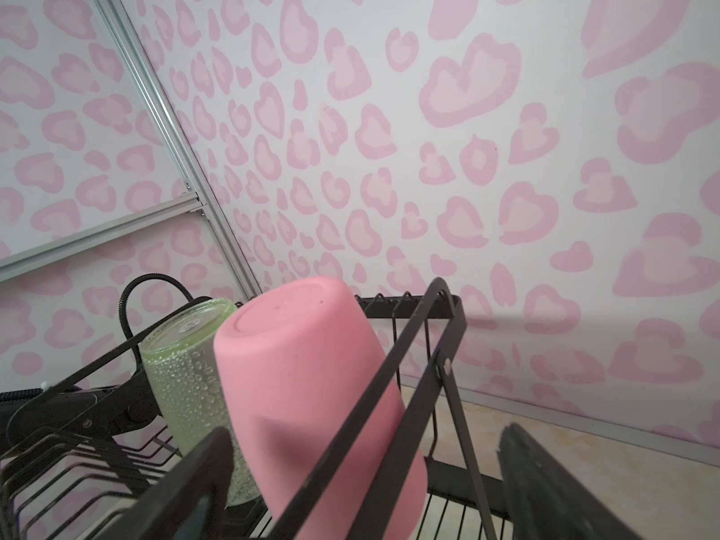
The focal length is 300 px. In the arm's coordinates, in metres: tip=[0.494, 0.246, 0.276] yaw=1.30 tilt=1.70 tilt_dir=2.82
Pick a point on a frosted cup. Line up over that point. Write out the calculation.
Frosted cup: pixel (299, 351)
Where the gripper would land: (360, 444)
Gap right in the picture ≈ -0.013 m
Gap up in the picture ≈ 0.017 m
Picture right, in the arm's axes = (cos(yaw), sin(yaw)) = (cos(1.30), sin(1.30)) = (0.267, 0.964)
Picture up, in the arm's axes = (-sin(yaw), cos(yaw)) = (-0.964, 0.267)
Move = gap right * picture right + gap up * picture up = -0.013 * (0.267, 0.964) + 0.017 * (-0.964, 0.267) = (-0.020, -0.008) m
New position = tip + move = (0.494, 0.246) + (-0.020, -0.008) = (0.474, 0.238) m
Length of the move = sqrt((-0.020)^2 + (-0.008)^2) = 0.022 m
Already lined up (within 0.02 m)? 0.022 >= 0.02, so no
